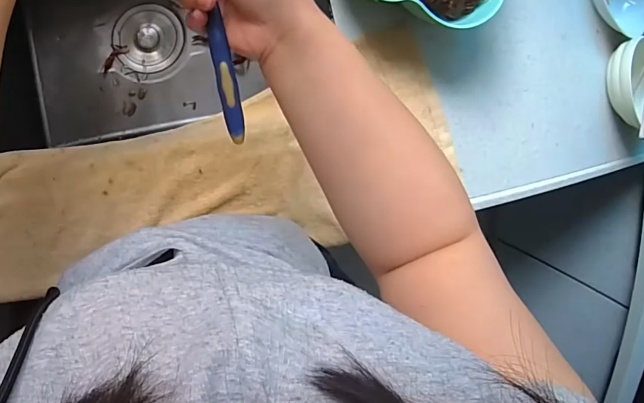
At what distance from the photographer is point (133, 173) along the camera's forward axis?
470 millimetres

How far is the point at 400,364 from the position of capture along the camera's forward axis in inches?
7.91

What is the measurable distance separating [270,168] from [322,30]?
0.262m

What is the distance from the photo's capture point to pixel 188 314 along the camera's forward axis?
0.199 metres

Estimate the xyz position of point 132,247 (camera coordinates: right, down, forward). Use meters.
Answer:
(-0.140, 0.035, 0.319)

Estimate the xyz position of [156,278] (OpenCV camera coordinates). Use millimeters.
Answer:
(-82, 39, 216)

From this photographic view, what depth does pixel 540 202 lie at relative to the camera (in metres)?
2.318

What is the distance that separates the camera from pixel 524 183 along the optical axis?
2.100 ft

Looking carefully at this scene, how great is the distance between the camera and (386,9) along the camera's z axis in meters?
0.513

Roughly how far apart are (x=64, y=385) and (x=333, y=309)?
13.2cm

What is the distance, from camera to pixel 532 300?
5.332 feet

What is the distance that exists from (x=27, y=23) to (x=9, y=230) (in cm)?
34.9

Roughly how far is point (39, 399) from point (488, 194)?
59.3 cm

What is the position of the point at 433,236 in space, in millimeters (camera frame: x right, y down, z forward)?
(77, 23, 307)

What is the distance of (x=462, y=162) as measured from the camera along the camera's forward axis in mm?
599

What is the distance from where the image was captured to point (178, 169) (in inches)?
19.09
